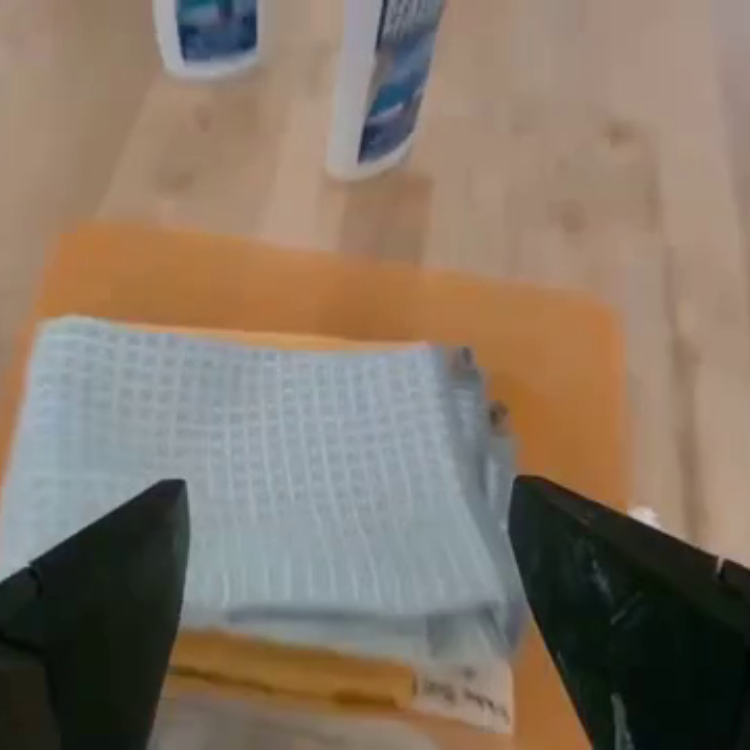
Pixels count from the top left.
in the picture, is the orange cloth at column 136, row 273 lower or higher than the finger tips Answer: higher
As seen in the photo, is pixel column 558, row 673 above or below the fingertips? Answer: below
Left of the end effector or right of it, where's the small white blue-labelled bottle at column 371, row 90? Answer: right
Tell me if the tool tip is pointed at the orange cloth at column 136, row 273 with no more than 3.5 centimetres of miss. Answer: no
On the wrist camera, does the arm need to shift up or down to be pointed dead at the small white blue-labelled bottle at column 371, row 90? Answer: up
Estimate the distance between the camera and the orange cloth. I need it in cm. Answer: 31.2 centimetres
